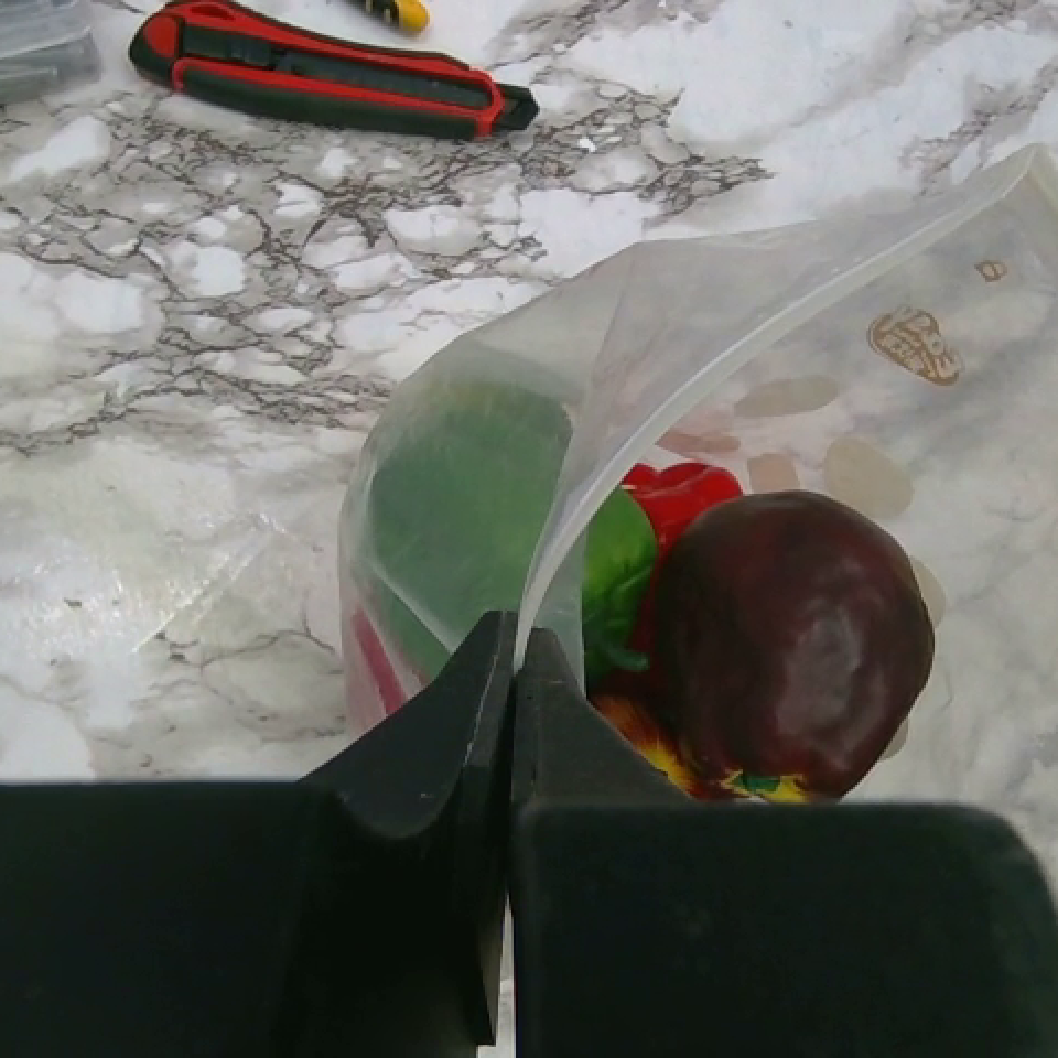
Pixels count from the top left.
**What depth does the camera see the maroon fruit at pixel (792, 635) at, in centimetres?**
Around 21.3 centimetres

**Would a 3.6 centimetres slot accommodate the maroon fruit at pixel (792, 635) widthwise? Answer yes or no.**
No

